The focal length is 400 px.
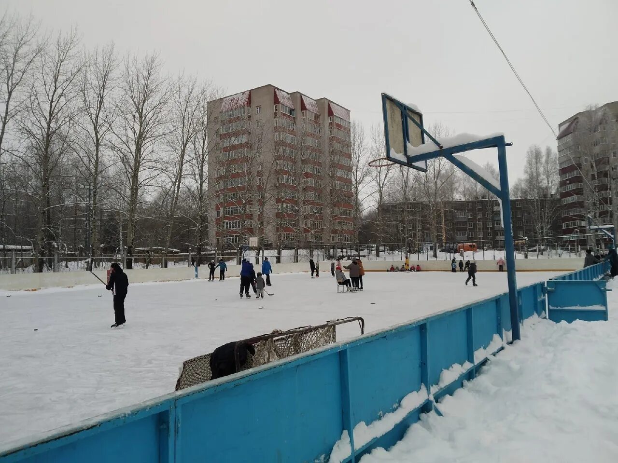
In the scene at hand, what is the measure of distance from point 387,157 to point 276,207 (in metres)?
41.0

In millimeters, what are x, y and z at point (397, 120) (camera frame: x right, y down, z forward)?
(2079, -2626, 9484)

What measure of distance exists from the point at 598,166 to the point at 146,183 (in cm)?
5236

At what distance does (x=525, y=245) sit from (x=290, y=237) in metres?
28.6

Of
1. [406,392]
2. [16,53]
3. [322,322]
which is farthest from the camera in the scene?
[16,53]

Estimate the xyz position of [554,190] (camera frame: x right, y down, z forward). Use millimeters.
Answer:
(36761, -6193, 60312)

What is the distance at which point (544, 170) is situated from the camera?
60125 millimetres

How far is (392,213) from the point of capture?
67000mm

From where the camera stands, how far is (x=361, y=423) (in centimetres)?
324

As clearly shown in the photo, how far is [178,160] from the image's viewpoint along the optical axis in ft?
119

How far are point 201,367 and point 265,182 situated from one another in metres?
43.1

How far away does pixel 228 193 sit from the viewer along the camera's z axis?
4169cm

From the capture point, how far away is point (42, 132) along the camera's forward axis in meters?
28.7

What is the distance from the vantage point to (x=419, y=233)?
65688 millimetres

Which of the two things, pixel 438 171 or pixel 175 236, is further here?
pixel 175 236

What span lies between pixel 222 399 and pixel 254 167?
143ft

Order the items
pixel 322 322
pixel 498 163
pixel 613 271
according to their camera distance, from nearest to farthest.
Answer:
1. pixel 498 163
2. pixel 322 322
3. pixel 613 271

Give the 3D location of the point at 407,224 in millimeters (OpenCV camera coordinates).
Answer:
(11976, -794, 49000)

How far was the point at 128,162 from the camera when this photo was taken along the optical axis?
32656 mm

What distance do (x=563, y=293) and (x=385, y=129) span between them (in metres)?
5.52

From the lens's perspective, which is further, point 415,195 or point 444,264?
point 415,195

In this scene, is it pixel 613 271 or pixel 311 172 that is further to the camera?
pixel 311 172

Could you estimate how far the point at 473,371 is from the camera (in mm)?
5410
